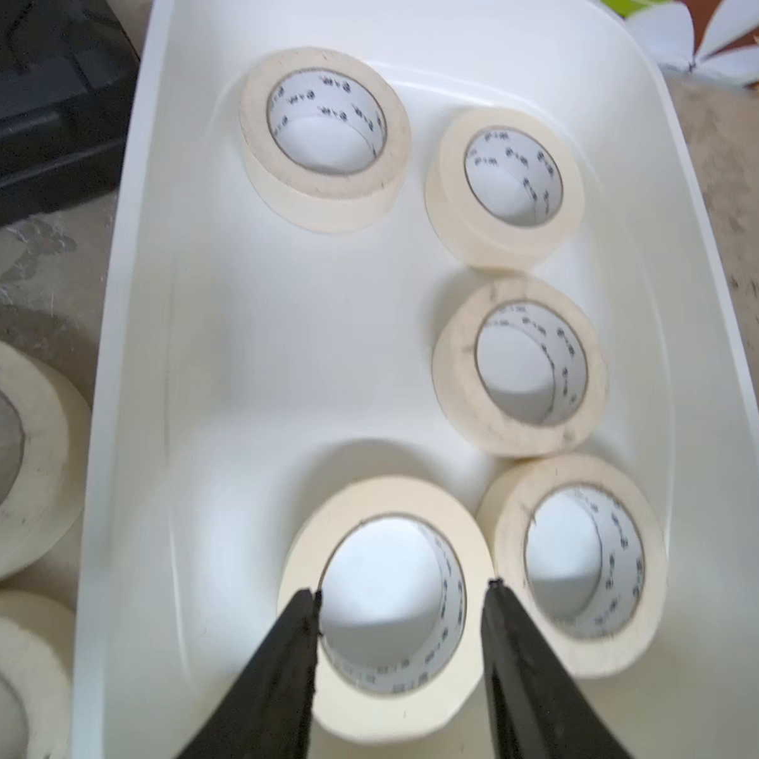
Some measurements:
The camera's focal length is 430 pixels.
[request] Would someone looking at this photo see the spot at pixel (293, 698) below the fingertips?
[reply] Yes.
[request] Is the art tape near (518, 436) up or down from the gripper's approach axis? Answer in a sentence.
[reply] Shift down.
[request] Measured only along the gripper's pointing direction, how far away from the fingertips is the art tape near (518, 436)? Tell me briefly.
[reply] About 154 millimeters.
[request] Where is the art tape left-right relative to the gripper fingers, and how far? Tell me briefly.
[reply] Estimate: 67 millimeters right.
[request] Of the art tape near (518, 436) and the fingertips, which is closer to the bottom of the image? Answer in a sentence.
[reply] The fingertips are closer to the bottom edge than the art tape near (518, 436).
